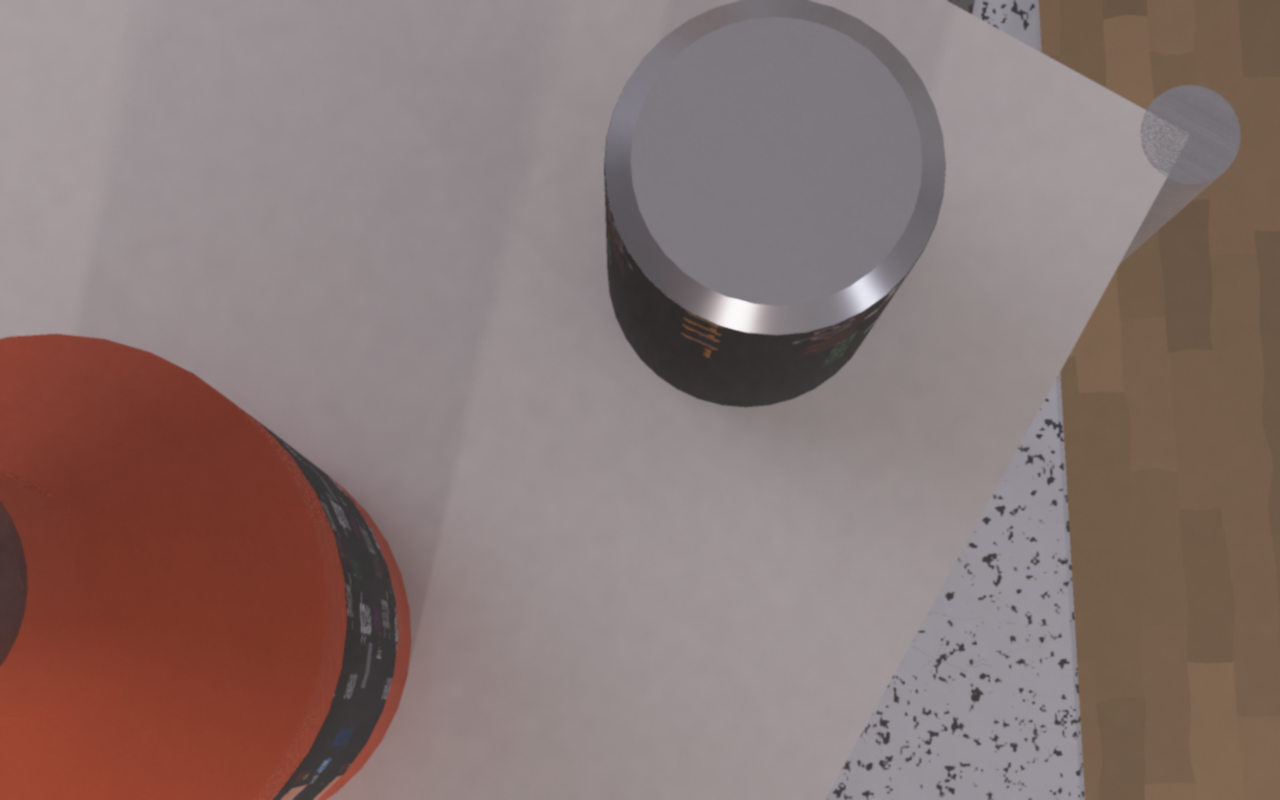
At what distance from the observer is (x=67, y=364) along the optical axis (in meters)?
0.441

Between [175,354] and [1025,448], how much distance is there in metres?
0.593

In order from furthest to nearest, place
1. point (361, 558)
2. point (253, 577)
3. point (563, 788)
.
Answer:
point (563, 788) → point (361, 558) → point (253, 577)

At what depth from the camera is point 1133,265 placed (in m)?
1.836

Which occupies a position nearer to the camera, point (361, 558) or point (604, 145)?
point (361, 558)

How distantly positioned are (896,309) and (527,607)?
0.092m

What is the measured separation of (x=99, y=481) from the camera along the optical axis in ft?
1.346

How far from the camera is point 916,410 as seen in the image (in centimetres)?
64.0

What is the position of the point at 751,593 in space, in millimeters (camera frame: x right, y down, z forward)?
(21, 37, 637)

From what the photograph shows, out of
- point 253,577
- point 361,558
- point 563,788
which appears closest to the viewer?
point 253,577

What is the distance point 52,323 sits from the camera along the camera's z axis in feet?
2.102

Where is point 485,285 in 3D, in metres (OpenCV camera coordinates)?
(-0.030, -0.022, 0.642)

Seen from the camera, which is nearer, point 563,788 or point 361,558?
point 361,558

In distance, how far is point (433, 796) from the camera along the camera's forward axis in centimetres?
63.3

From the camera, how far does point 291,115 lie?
645 mm

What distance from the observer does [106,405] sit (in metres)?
0.431

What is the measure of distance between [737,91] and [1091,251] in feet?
0.502

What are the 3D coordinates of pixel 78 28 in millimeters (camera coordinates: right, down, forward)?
(-110, -73, 646)

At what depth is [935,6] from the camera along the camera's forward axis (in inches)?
25.49

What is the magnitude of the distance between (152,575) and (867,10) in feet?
0.910

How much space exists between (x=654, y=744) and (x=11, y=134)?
0.172m

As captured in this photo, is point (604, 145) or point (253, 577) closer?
point (253, 577)

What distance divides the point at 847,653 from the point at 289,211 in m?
0.138
